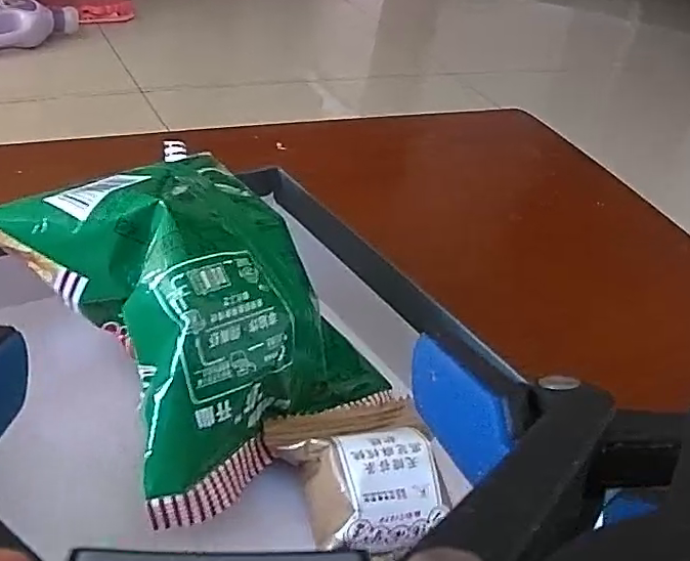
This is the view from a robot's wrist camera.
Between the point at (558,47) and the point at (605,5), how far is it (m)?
0.93 m
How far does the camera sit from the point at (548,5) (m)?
2.76 m
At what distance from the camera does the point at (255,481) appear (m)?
0.25 m
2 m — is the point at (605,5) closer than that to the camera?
no
